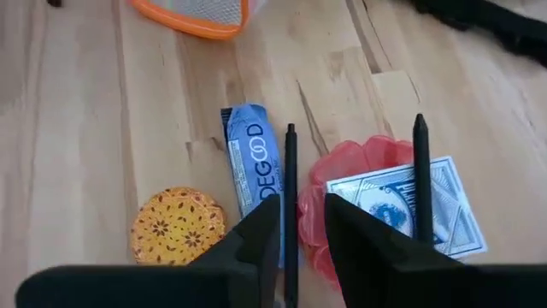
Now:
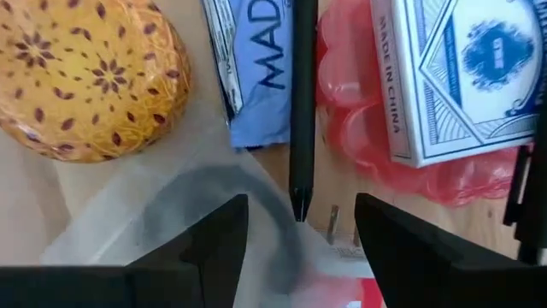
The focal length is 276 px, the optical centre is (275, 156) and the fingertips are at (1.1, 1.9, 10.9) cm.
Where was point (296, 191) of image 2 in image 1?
[289, 297]
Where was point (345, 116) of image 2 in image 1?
[317, 250]
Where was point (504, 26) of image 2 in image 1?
[387, 204]
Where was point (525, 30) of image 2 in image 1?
[399, 206]
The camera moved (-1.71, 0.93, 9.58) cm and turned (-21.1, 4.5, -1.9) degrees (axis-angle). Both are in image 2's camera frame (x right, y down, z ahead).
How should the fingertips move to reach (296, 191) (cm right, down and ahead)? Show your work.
In image 1: (289, 297)
Lens distortion: small
Without the rotation = (289, 297) rotated by (21.1, -4.5, 1.9) degrees = (264, 185)
Disparity in x = 264 - 296 = -32 px
Pixels from centre = 264 - 275 = -11 px
Depth = (focal length · move right - pixels from centre · move ahead) / disparity = (276 · (-1.71) - (-11) · 9.58) / (-32) = (-471.96 - (-105.38)) / (-32) = -366.58 / (-32) = 11.5 cm
Right of the camera = (x - centre x) · depth / focal length = (296 - 275) · 11.5 / 276 = 0.9 cm
Down from the camera = (y - centre y) · depth / focal length = (191 - 156) · 11.5 / 276 = 1.5 cm
From the fingertips = (right, down, depth) - fingertips = (0.9, 1.5, 11.5) - (1.1, 1.9, 10.9) = (-0.2, -0.4, 0.6) cm
Between the fingers? maybe
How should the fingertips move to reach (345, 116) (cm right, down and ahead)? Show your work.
In image 1: (317, 250)
Lens distortion: small
Without the rotation = (317, 250) rotated by (21.1, -4.5, 1.9) degrees = (292, 145)
Disparity in x = 292 - 345 = -53 px
Pixels from centre = 292 - 275 = 17 px
Depth = (focal length · move right - pixels from centre · move ahead) / disparity = (276 · (-1.71) - 17 · 9.58) / (-53) = (-471.96 - 162.86) / (-53) = -634.82 / (-53) = 12.0 cm
Right of the camera = (x - centre x) · depth / focal length = (345 - 275) · 12.0 / 276 = 3.0 cm
Down from the camera = (y - centre y) · depth / focal length = (116 - 156) · 12.0 / 276 = -1.7 cm
From the fingertips = (right, down, depth) - fingertips = (3.0, -1.7, 12.0) - (1.1, 1.9, 10.9) = (1.9, -3.6, 1.1) cm
Between the fingers? no
